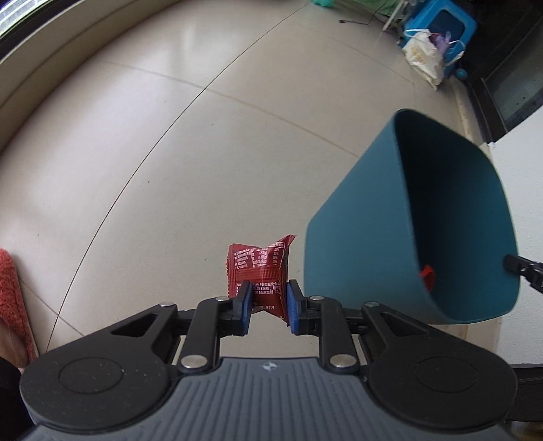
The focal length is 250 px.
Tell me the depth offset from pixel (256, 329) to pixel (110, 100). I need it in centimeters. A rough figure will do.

8

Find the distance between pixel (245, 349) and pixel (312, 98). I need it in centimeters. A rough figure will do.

61

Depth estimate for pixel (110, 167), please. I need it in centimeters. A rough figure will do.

42

